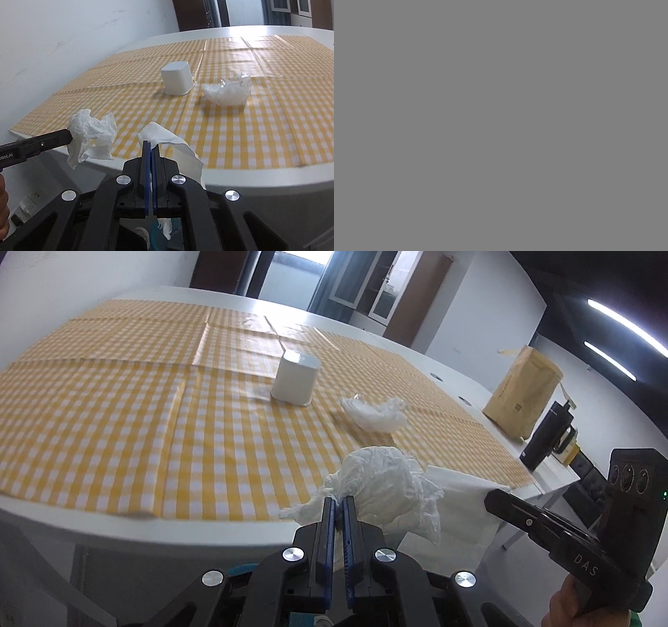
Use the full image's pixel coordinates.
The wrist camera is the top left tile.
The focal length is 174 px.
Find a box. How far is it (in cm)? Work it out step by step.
Location: (176, 78)
Endpoints: (163, 82), (192, 74)
Size in pixels = sqrt((192 - 163)^2 + (82 - 74)^2) = 30 px
True size ≈ 6.9 cm
Distance = focal length * true size / size in pixels = 174 * 6.9 / 30 = 40.0 cm
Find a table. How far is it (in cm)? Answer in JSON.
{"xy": [277, 177], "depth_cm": 15.6}
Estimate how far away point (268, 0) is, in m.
2.164
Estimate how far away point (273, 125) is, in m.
0.229
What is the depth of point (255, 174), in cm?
17.4
